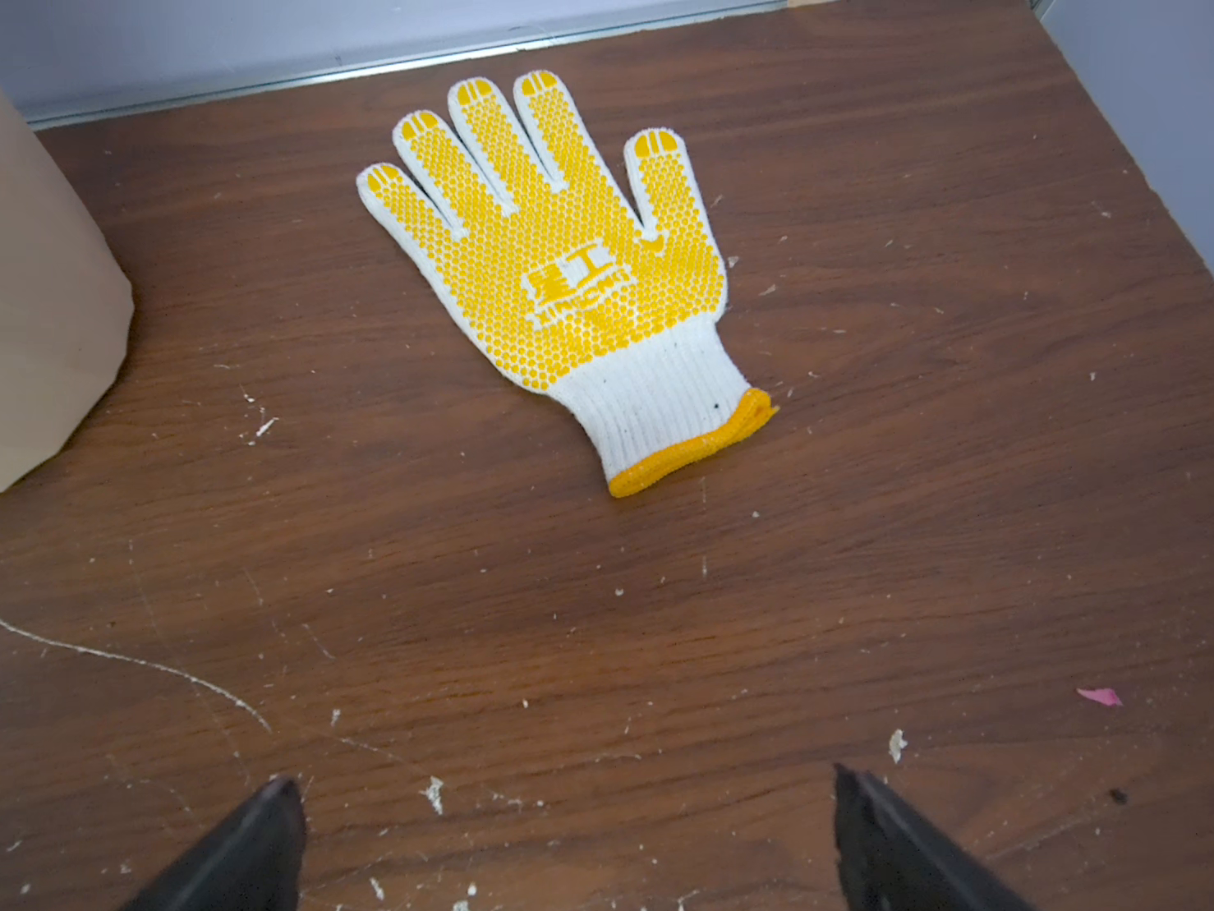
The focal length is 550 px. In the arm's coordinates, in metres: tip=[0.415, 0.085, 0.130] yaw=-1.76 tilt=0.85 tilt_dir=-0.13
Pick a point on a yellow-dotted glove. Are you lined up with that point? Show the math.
Yellow-dotted glove: at (583, 289)
Going straight down, the gripper lands at: (571, 772)
Gap right in the picture: about 0.006 m
Gap up in the picture: about 0.184 m
Picture right, in the arm's axes = (cos(yaw), sin(yaw)) = (cos(-1.76), sin(-1.76)) = (-0.188, -0.982)
Picture up, in the arm's axes = (-sin(yaw), cos(yaw)) = (0.982, -0.188)
Move = gap right * picture right + gap up * picture up = 0.006 * (-0.188, -0.982) + 0.184 * (0.982, -0.188) = (0.180, -0.040) m
New position = tip + move = (0.415, 0.085) + (0.180, -0.040) = (0.595, 0.045) m
Distance to move = sqrt(0.180^2 + (-0.040)^2) = 0.184 m
Lined up (within 0.02 m)? 0.184 >= 0.02, so no
